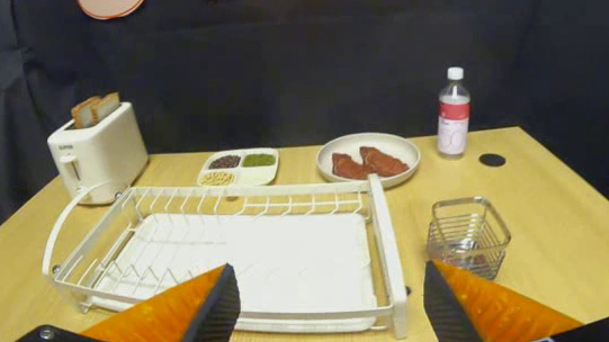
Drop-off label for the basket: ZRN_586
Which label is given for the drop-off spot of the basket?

The drop-off label for the basket is ZRN_586.

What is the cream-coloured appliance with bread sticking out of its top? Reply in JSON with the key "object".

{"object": "toaster"}

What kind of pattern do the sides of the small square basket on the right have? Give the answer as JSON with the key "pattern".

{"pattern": "wire grid"}

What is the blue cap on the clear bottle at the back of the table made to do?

The cap on that bottle is white, not blue, and it closes the bottle.

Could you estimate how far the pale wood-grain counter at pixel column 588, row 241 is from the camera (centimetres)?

37.7

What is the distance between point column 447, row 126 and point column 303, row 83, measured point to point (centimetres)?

34.0

